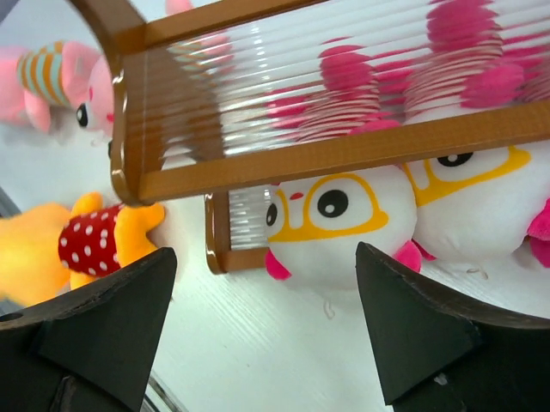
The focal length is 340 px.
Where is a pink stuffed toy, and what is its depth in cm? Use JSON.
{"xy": [46, 77], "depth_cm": 40.8}
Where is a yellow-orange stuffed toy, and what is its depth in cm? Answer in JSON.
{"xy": [54, 246], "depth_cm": 34.7}
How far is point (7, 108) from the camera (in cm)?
43.5
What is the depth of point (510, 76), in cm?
21.6
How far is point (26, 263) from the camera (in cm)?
34.1
